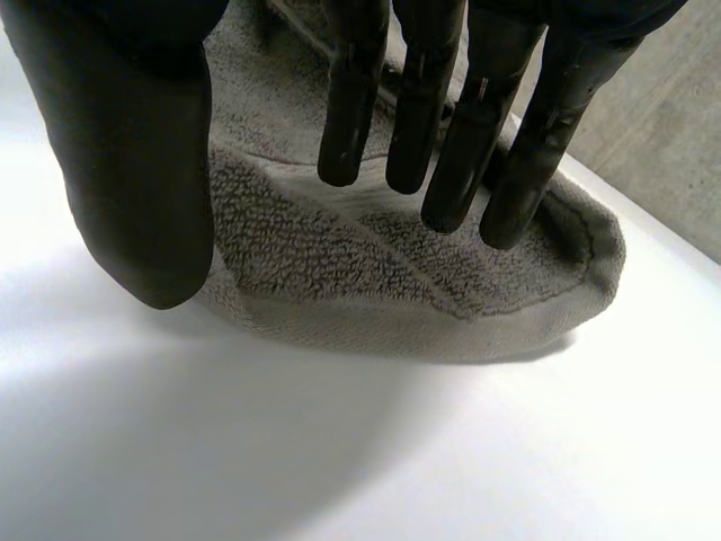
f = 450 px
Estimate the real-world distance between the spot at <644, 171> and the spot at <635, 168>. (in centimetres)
roughly 1.2 centimetres
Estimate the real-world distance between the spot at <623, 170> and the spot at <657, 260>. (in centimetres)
roughly 22.2 centimetres
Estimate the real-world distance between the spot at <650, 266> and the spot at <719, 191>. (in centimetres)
roughly 22.7 centimetres
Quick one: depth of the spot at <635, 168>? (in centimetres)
Roughly 61.1 centimetres.
